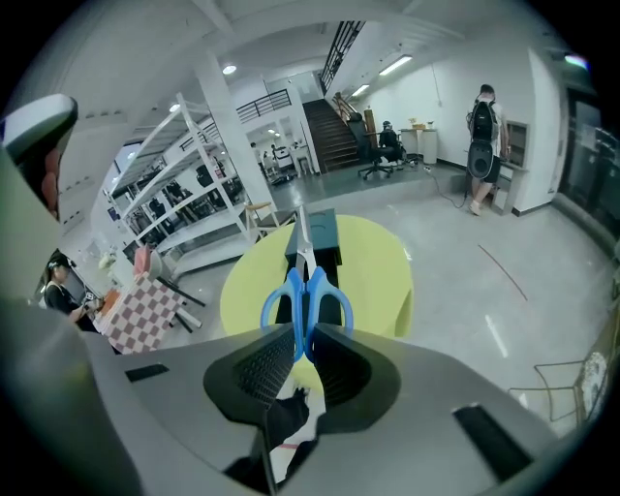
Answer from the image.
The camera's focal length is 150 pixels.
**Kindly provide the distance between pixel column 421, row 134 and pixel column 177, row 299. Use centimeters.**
461.4 cm.

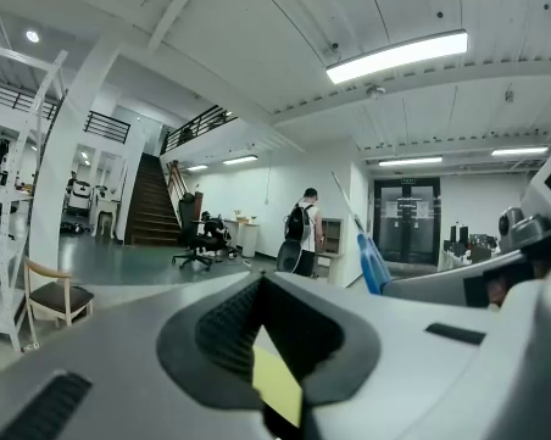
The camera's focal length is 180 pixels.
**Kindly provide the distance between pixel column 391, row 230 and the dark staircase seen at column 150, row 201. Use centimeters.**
624.7 cm.

